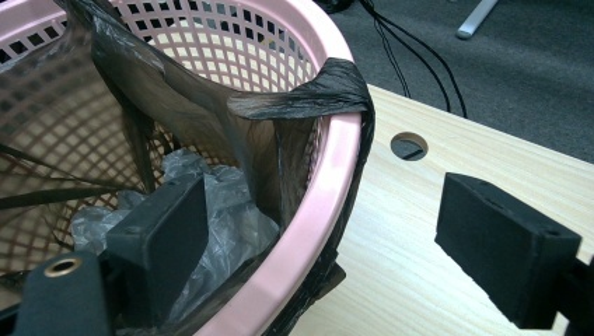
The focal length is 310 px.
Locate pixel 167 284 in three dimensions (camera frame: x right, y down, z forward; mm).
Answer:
(-30, 27, 71)

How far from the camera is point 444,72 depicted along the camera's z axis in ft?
4.517

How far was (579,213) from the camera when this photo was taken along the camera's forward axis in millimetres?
348

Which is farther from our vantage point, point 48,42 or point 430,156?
point 430,156

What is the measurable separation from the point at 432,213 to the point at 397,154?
0.099m

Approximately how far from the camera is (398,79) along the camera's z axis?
54.28 inches

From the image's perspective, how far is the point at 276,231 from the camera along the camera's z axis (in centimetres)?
26.4

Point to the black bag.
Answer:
(308, 95)

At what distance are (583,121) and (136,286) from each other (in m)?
1.604

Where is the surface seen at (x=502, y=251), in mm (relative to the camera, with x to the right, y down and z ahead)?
(48, 20, 71)

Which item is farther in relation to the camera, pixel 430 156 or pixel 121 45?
pixel 430 156

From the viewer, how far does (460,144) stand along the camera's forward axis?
1.352 feet

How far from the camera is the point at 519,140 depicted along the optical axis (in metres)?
0.408

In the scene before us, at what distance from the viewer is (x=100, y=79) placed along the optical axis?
23.4 centimetres

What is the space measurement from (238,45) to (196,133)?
8.8 cm

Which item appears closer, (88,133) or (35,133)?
(35,133)

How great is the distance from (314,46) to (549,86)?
1.572 m

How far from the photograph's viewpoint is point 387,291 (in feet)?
1.051
